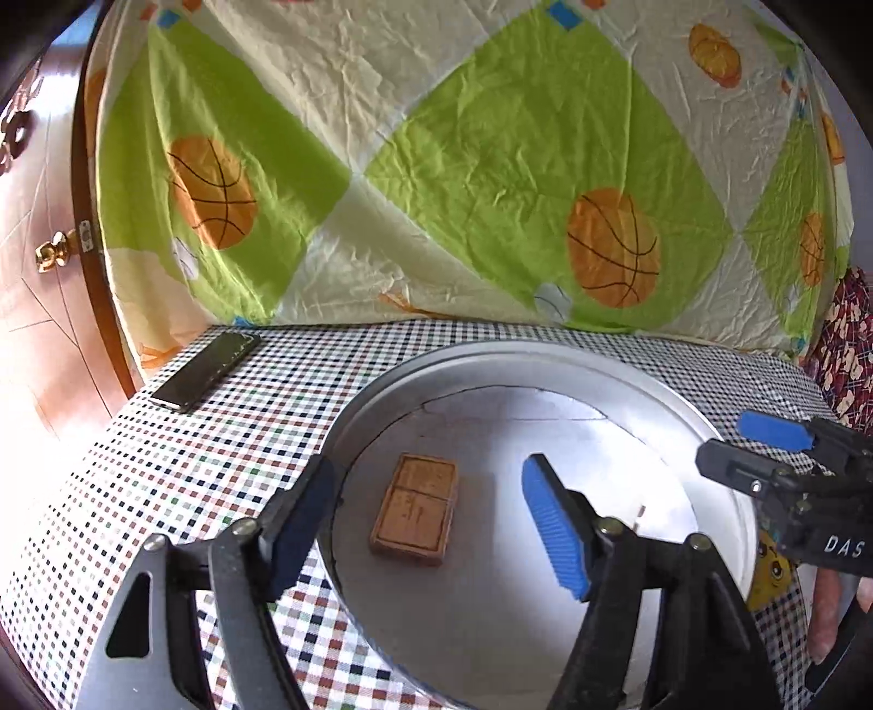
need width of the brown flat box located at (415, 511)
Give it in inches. Around 1.7 in, I'd say.
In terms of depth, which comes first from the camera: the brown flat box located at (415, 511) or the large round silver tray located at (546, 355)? The brown flat box is in front.
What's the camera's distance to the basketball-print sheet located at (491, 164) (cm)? I'd say 30.8 cm.
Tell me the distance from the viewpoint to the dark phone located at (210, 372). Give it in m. The camera is 0.328 m from the dark phone located at (210, 372).
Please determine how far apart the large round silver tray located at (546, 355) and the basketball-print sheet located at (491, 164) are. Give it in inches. roughly 8.6 in
